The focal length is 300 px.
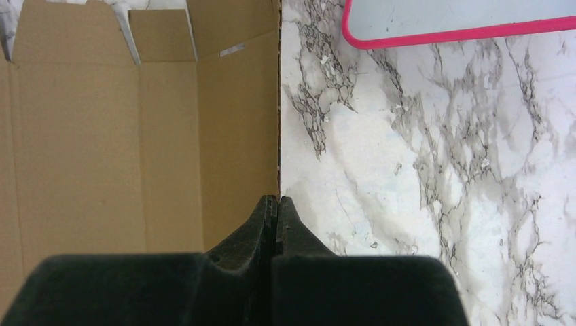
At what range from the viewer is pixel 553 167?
0.331 metres

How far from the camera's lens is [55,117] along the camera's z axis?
228 millimetres

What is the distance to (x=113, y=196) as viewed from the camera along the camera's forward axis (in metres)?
0.239

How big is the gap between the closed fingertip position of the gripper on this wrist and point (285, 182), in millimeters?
122

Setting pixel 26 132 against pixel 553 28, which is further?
pixel 26 132

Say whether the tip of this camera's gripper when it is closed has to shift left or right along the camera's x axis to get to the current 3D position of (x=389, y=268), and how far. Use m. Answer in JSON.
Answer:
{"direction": "right", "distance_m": 0.016}

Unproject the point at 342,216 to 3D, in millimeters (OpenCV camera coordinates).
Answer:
(50, 50, 283)

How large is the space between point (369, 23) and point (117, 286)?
249 millimetres

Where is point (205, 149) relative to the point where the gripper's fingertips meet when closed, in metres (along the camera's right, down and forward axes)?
(-0.064, -0.032, 0.094)

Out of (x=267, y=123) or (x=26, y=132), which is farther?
(x=26, y=132)

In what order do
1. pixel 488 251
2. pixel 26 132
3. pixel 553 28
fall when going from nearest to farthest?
pixel 553 28
pixel 26 132
pixel 488 251

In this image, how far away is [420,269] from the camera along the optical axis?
0.106 ft

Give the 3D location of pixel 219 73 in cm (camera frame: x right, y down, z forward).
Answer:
(-5.3, -6.9, 22.2)

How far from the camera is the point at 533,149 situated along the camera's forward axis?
0.325 metres

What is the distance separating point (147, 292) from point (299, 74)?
0.258 meters

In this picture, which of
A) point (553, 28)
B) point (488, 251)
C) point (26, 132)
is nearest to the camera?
point (553, 28)

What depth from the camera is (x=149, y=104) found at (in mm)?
243

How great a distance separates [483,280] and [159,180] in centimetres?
34.8

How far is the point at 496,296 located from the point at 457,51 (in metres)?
0.269

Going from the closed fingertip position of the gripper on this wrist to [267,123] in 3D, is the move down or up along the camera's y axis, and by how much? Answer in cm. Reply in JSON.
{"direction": "up", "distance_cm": 4.5}

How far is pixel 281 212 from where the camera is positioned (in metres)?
0.115

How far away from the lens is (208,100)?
0.777ft

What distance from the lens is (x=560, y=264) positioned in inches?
13.32

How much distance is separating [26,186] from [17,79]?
3.22 inches

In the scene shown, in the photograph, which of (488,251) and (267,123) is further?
(488,251)

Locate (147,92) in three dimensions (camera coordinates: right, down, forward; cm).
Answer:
(-11.7, -5.9, 24.2)

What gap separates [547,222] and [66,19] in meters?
0.512
